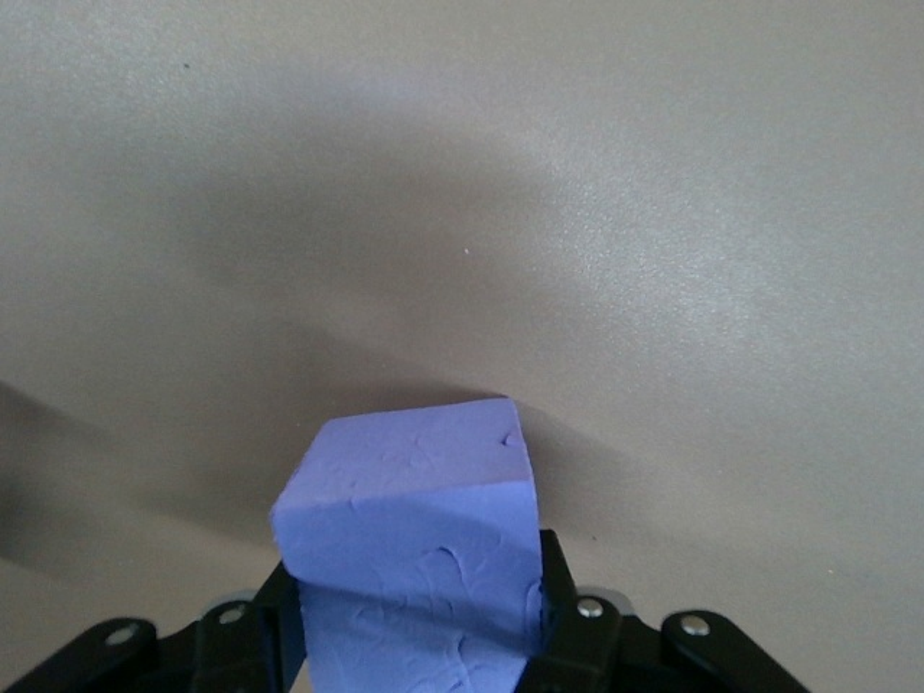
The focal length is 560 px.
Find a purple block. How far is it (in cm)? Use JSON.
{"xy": [406, 519], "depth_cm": 11.8}
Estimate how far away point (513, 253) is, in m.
0.165
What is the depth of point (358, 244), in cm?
16.6
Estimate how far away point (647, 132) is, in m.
0.157
